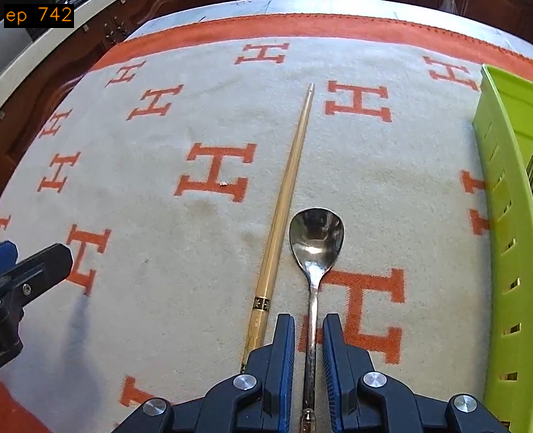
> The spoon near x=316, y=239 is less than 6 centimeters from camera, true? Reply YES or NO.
NO
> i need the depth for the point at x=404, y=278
approximately 12.6 centimeters
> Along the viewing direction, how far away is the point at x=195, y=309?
approximately 13.7 centimeters
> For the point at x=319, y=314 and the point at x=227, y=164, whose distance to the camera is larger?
the point at x=227, y=164
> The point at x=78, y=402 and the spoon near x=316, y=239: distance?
approximately 16.6 centimeters
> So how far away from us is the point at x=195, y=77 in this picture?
approximately 24.9 centimeters
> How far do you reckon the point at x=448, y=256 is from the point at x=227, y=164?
approximately 13.7 centimeters
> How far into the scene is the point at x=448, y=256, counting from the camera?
approximately 12.7 centimeters
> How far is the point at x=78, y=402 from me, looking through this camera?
approximately 12.0 centimeters
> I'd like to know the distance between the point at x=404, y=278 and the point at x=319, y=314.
approximately 4.4 centimeters
